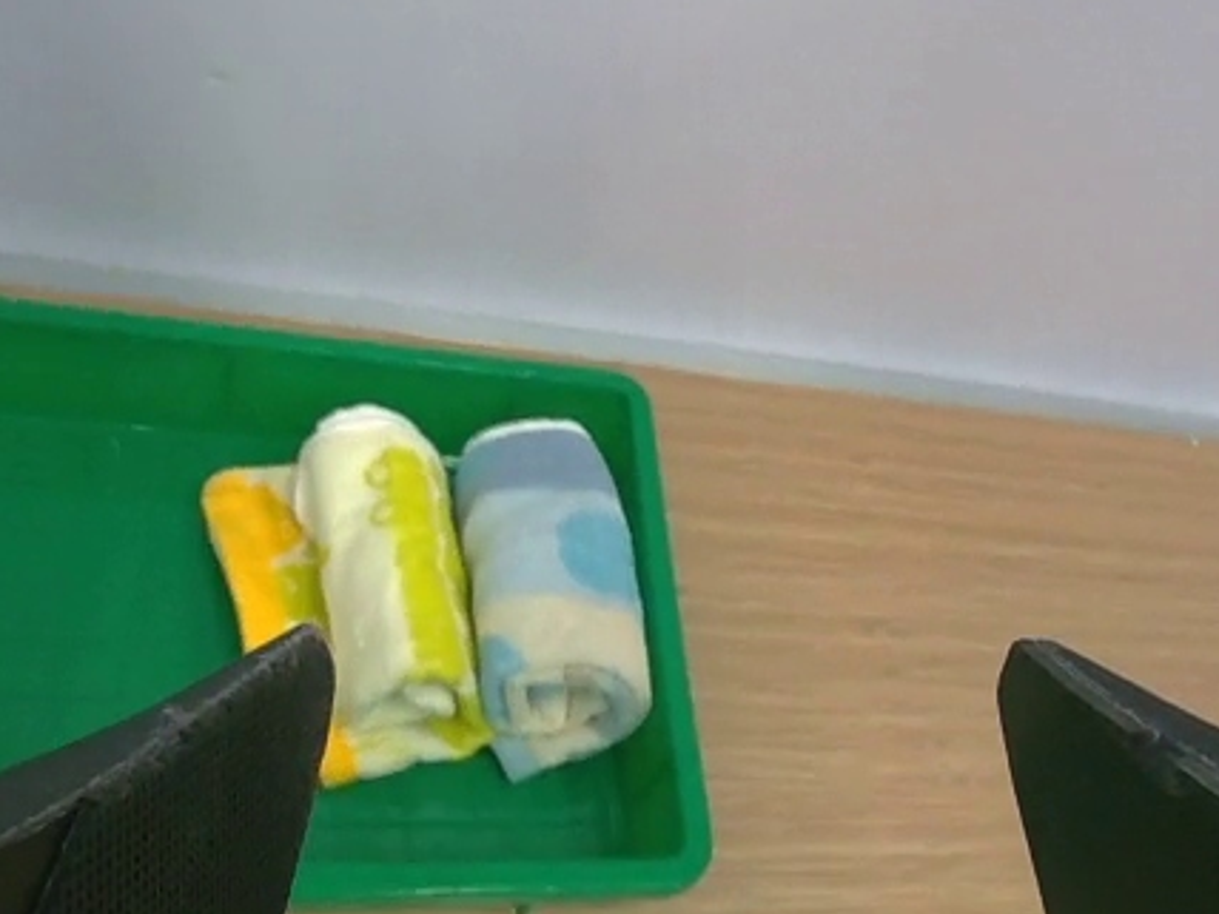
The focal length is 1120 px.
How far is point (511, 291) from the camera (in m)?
0.601
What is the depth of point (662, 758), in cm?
43.0
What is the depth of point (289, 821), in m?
0.133
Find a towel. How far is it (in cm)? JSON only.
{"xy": [559, 607], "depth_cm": 42.7}
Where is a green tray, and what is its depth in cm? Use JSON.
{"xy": [7, 585], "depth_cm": 43.5}
